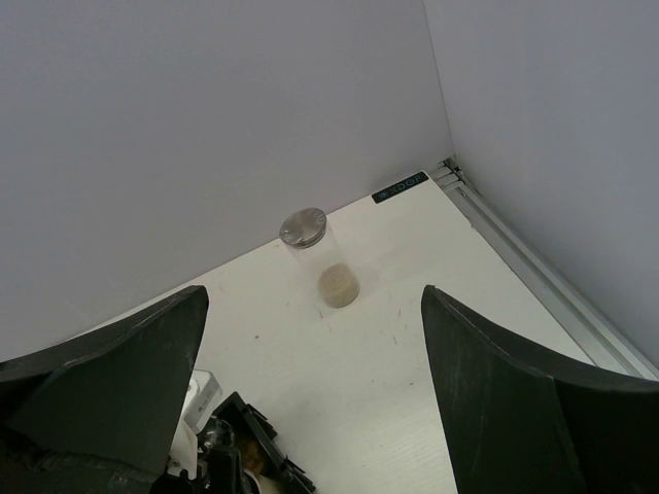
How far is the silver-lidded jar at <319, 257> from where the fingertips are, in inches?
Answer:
15.9 inches
